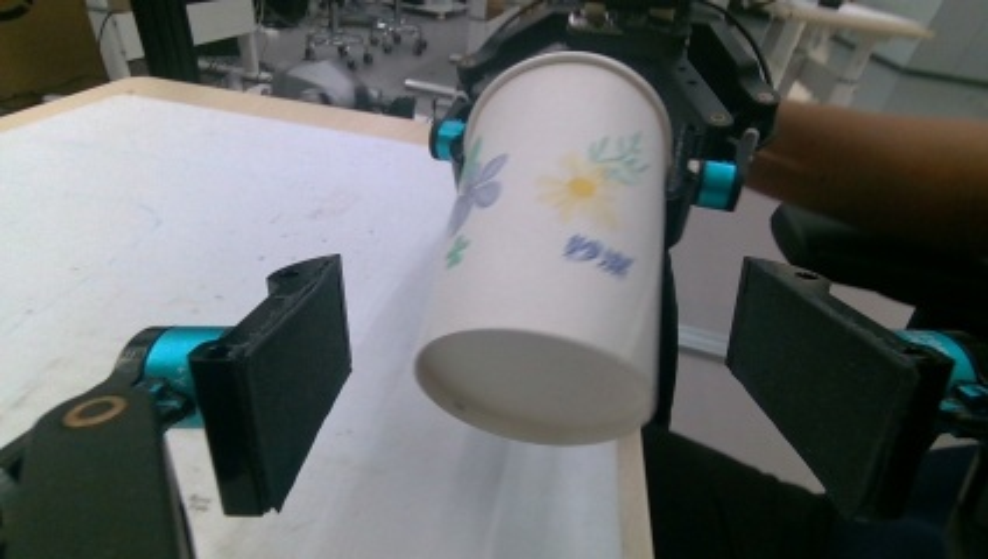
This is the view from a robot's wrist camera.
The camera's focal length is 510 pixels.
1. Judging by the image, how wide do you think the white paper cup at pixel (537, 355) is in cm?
5.0 cm
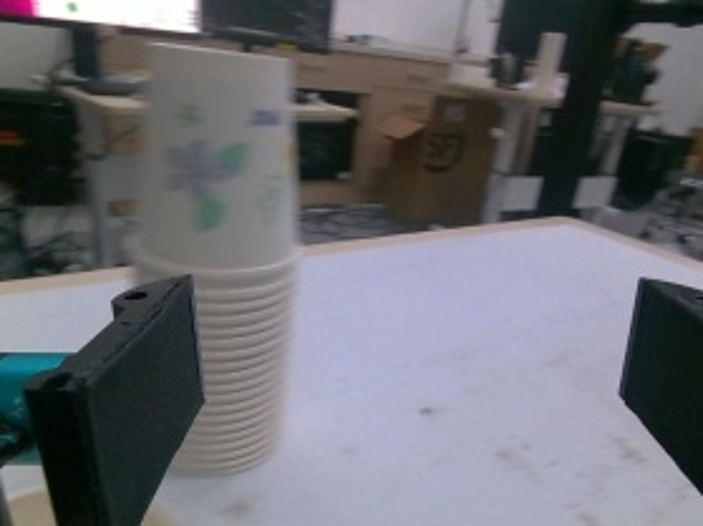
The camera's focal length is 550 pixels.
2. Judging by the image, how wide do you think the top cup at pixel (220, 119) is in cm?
5.6 cm
